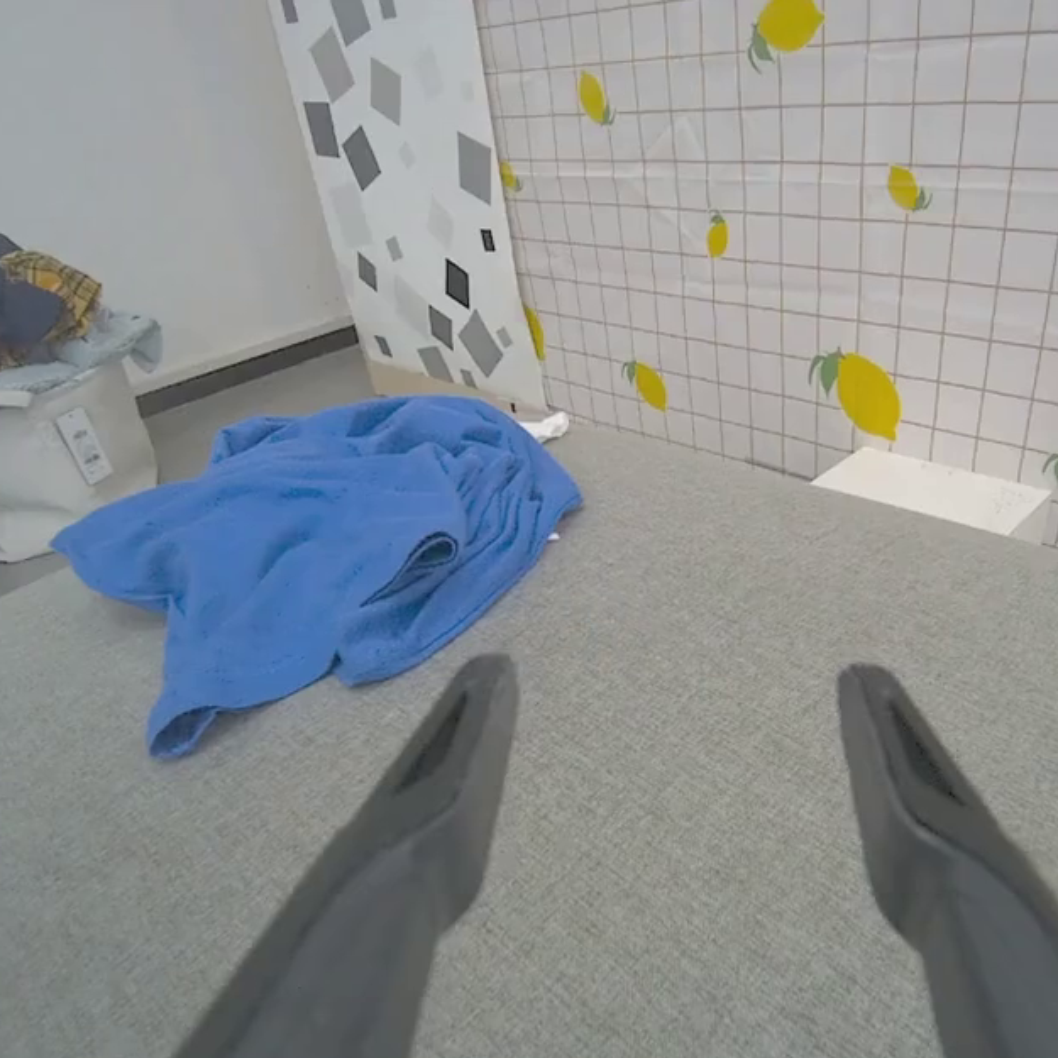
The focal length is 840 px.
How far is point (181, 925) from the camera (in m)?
0.237
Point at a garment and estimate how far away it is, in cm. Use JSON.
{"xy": [325, 542], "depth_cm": 34.9}
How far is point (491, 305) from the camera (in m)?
1.322
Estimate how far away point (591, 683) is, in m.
0.302
